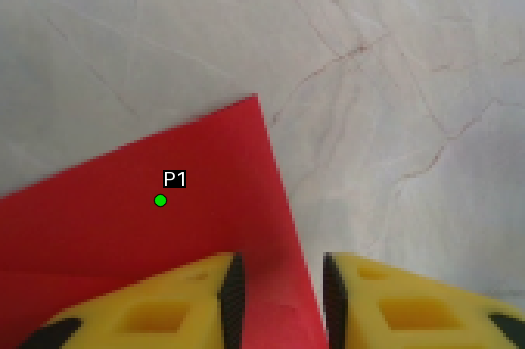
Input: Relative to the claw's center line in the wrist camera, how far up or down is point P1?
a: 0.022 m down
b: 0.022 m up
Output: b: 0.022 m up
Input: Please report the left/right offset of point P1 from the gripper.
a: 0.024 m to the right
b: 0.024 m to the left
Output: b: 0.024 m to the left
